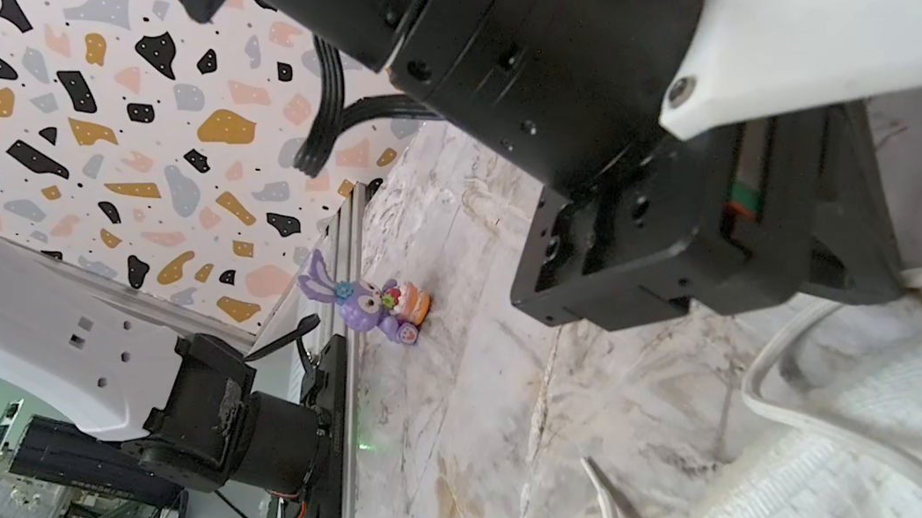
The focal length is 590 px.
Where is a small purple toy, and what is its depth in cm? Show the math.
Location: (388, 309)
Edge pixels: (298, 276), (422, 321)
Size in pixels = sqrt((422 - 298)^2 + (321 - 276)^2) = 132 px
True size ≈ 9.0 cm
Depth = focal length * true size / size in pixels = 590 * 9.0 / 132 = 40.2 cm
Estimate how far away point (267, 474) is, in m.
0.43
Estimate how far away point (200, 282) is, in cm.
76.5
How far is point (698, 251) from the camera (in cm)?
10.1
